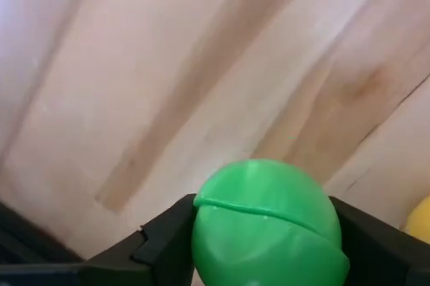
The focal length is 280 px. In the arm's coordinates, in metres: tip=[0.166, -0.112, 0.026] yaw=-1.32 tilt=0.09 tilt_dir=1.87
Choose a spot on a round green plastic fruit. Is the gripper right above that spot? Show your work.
Round green plastic fruit: pixel (264, 234)
Going straight down, the gripper lands at: (260, 207)
Gap right in the picture: about 0.001 m
Gap up in the picture: about 0.012 m (measured in the arm's xy plane; from this camera angle, the point appears below the landing spot)
Picture right, in the arm's axes = (cos(yaw), sin(yaw)) = (cos(-1.32), sin(-1.32)) = (0.248, -0.969)
Picture up, in the arm's axes = (-sin(yaw), cos(yaw)) = (0.969, 0.248)
Move = gap right * picture right + gap up * picture up = 0.001 * (0.248, -0.969) + 0.012 * (0.969, 0.248) = (0.012, 0.002) m
New position = tip + move = (0.166, -0.112) + (0.012, 0.002) = (0.178, -0.110) m
Distance to move = sqrt(0.012^2 + 0.002^2) = 0.012 m
Lined up (within 0.02 m)? 0.012 < 0.02, so yes
